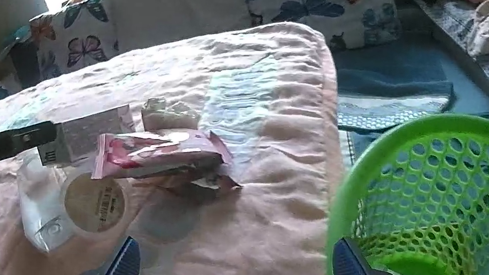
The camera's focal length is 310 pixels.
Operator: The green basket at column 455, row 201 is the target. Which way does the pink wrapper have to move in the image to reach it, right or left?
Robot: right
Operator: Which vertical direction in the image is the green basket at column 455, row 201 from the pink wrapper? Answer up or down.
Robot: down
